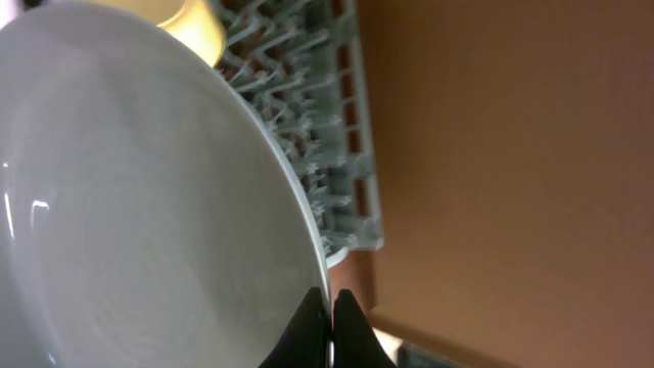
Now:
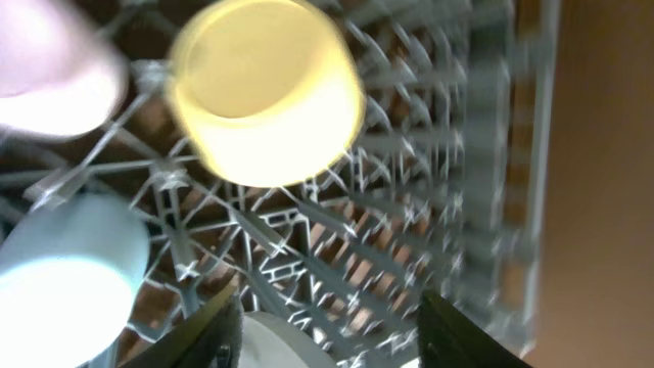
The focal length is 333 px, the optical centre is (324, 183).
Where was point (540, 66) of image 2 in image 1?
[349, 36]
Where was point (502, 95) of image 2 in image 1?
[330, 58]
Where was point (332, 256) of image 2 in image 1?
hidden
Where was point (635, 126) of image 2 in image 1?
[412, 74]
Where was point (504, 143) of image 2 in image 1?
[338, 93]
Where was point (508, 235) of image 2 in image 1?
[352, 159]
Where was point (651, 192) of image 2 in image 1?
[428, 115]
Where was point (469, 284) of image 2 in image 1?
[331, 200]
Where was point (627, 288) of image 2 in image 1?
[430, 183]
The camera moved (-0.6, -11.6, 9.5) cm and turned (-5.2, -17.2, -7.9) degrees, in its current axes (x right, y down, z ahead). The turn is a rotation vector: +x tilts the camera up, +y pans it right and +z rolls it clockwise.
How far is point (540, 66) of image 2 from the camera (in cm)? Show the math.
In image 1: (349, 36)
Lens distortion: small
Without the rotation = (349, 36) rotated by (5.2, 17.2, 7.9) degrees = (485, -3)
Disparity in y = -3 − 66 = -69 px
Pixels from centre = -3 − 183 = -186 px
Depth = (focal length × move down − pixels from centre × move ahead) / disparity = (333 × (-11.6) − (-186) × 9.5) / (-69) = (-3862.8 − (-1767)) / (-69) = -2095.8 / (-69) = 30.4 cm
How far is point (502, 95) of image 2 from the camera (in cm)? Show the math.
In image 1: (330, 58)
Lens distortion: small
Without the rotation = (330, 58) rotated by (5.2, 17.2, 7.9) degrees = (458, 23)
Disparity in y = 23 − 95 = -72 px
Pixels from centre = 23 − 183 = -160 px
Depth = (focal length × move down − pixels from centre × move ahead) / disparity = (333 × (-11.6) − (-160) × 9.5) / (-72) = (-3862.8 − (-1520)) / (-72) = -2342.8 / (-72) = 32.5 cm
